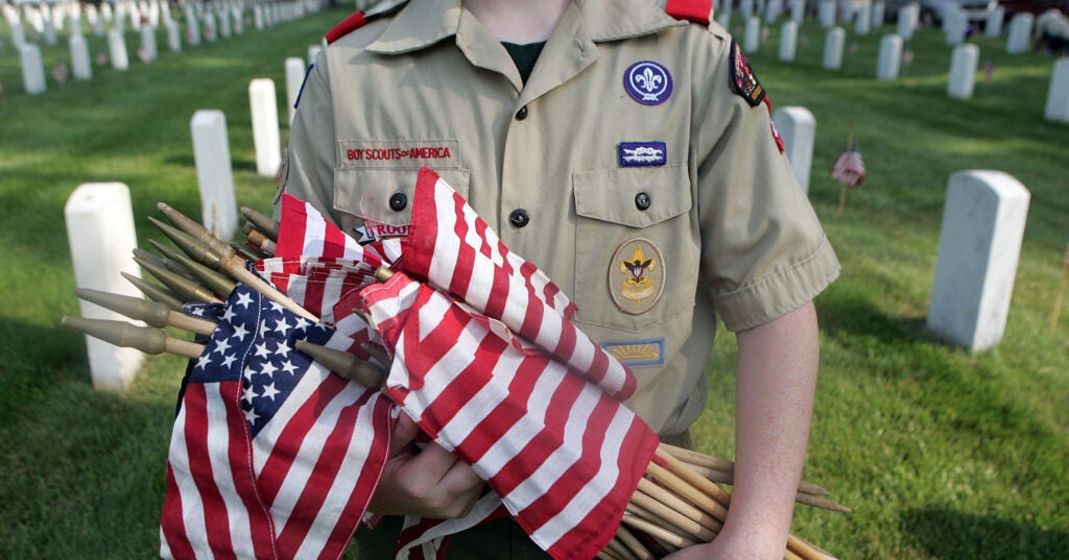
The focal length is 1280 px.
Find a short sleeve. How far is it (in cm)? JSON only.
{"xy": [753, 208], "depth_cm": 113.0}
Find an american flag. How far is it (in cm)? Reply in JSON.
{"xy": [498, 282], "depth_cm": 104.3}
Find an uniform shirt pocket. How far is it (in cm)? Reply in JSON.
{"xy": [634, 247], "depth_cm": 117.3}
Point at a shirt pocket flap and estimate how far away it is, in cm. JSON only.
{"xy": [385, 188], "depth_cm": 117.2}
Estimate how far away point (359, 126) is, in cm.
116.3
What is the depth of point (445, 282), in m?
1.03
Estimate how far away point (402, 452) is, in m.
1.08
